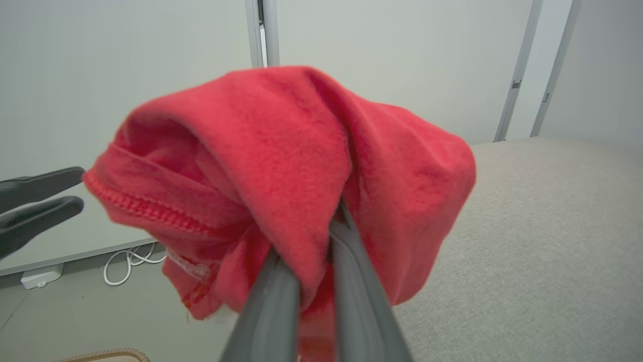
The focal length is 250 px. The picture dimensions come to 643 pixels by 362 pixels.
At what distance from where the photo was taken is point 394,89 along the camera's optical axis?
878 millimetres

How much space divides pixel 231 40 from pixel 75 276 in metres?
0.867

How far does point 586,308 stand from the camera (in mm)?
234

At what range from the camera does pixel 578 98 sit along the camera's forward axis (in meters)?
0.914

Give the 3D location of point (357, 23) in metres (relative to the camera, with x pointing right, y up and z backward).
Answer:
(0.116, 0.468, -0.733)

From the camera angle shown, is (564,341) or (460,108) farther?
(460,108)

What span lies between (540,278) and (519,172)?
0.968ft

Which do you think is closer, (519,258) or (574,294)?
(574,294)

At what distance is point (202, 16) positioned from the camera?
1.950 ft

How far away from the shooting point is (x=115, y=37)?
1.798 feet

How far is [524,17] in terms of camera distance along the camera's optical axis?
94.5 cm

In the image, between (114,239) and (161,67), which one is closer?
(161,67)

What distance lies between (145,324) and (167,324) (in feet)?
0.190

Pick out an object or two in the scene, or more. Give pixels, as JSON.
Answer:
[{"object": "fabric", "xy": [291, 165]}]

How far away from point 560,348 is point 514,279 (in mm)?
71

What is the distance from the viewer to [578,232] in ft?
1.065

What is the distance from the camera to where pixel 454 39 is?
87.6 cm

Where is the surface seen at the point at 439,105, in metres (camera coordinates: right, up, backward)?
(0.487, 0.298, -0.988)
